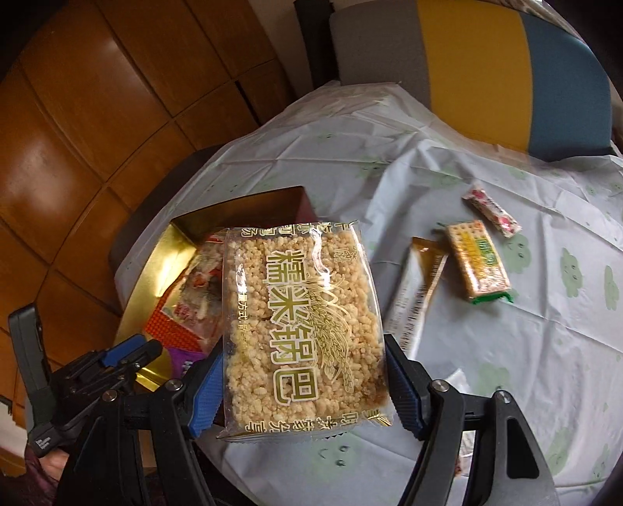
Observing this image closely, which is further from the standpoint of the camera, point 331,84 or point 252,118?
point 252,118

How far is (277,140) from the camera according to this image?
49.7 cm

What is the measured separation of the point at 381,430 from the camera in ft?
0.52

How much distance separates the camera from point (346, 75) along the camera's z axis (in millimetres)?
702

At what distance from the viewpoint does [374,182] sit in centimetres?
30.5

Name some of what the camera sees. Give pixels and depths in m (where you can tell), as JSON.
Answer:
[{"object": "small flowered packet", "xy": [493, 210], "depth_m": 0.213}, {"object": "tin", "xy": [168, 253], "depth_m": 0.380}, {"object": "tablecloth", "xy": [526, 350]}, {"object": "brown-and-white sachet", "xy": [421, 284], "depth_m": 0.205}, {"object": "cracker pack", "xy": [477, 259], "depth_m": 0.190}]

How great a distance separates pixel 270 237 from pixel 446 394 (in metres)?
0.10

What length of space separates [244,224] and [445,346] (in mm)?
316

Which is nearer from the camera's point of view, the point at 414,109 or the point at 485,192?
the point at 485,192

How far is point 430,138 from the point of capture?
1.195ft

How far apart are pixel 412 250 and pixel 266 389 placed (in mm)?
202

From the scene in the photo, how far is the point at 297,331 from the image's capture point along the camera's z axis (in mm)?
97

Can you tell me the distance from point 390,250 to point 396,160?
15.2 centimetres

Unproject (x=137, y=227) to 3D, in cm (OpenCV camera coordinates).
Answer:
(-52.9, -14.0, 60.9)

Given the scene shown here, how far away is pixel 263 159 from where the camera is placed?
18.69 inches

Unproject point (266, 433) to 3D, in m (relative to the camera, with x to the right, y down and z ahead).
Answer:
(-0.016, 0.065, 0.080)

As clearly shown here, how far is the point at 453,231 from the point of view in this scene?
21.4 centimetres

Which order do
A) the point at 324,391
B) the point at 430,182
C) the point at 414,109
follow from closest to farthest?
the point at 324,391, the point at 430,182, the point at 414,109
